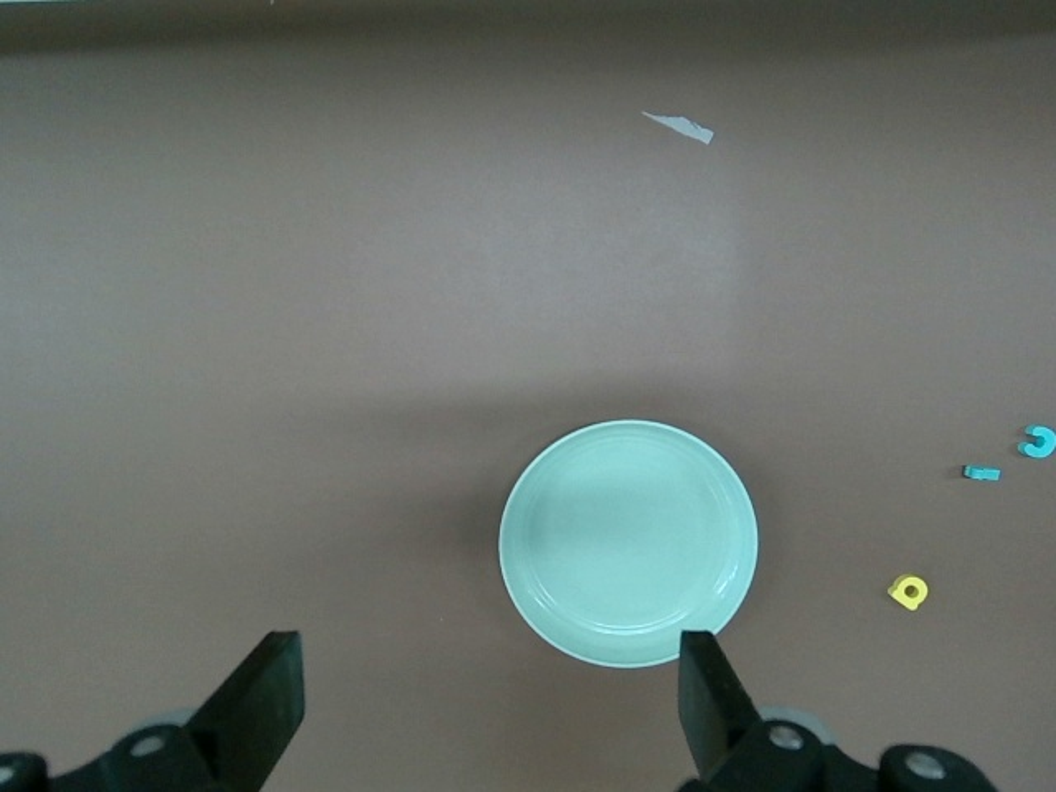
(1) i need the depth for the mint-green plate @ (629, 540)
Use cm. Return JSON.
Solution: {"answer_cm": 50.9}
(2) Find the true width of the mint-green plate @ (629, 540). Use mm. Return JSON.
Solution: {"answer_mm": 195}
